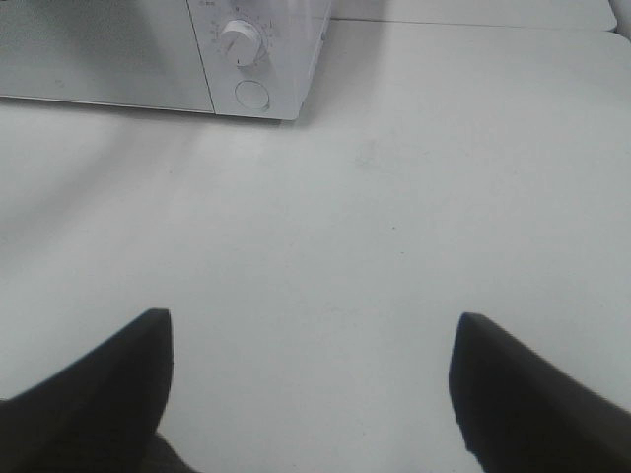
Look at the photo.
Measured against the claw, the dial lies left.
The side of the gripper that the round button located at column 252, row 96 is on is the left.
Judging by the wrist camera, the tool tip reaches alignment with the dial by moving up.
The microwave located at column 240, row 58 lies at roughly 0.454 metres from the camera.
